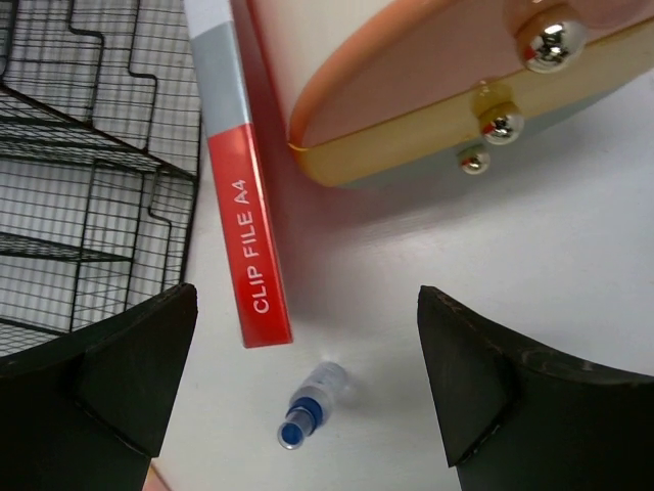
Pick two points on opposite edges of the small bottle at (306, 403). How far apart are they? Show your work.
Real span: about 3.0 cm
Opposite edges: (292, 396), (329, 415)
Span in the image = sqrt((329 - 292)^2 + (415 - 396)^2) = 42 px
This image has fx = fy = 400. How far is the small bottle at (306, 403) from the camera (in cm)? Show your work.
Distance from the camera = focal length * real span / span in the image = 400 * 3.0 / 42 = 28.6 cm
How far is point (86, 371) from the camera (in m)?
0.082
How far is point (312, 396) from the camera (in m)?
0.281
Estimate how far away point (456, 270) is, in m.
0.352
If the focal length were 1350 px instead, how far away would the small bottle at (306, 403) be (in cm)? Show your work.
Distance from the camera = focal length * real span / span in the image = 1350 * 3.0 / 42 = 96.4 cm
